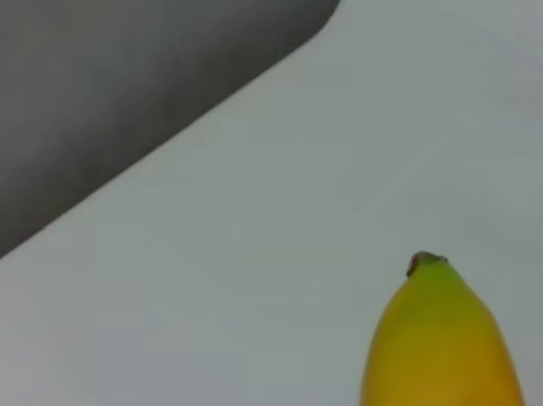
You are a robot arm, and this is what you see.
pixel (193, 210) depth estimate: 50.1 centimeters
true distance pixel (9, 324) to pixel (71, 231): 6.0 centimeters
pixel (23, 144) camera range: 52.2 centimeters
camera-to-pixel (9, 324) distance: 48.7 centimeters
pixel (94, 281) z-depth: 48.9 centimeters
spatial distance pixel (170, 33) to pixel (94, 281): 14.5 centimeters
